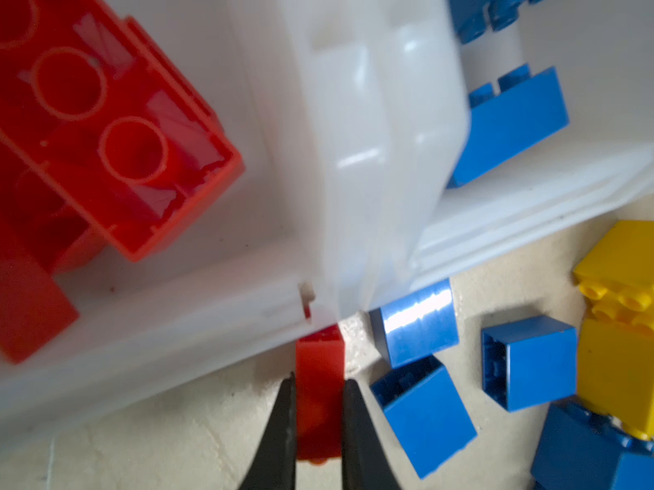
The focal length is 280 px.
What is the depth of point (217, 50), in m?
0.098
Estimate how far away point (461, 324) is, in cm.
13.4
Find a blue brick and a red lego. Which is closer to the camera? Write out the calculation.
Blue brick: at (416, 393), depth ≈ 11.6 cm
Red lego: at (319, 348), depth ≈ 8.9 cm
Depths: 8.9 < 11.6
Closer: red lego
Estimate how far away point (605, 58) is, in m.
0.098
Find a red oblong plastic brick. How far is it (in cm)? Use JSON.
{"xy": [62, 76], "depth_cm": 5.6}
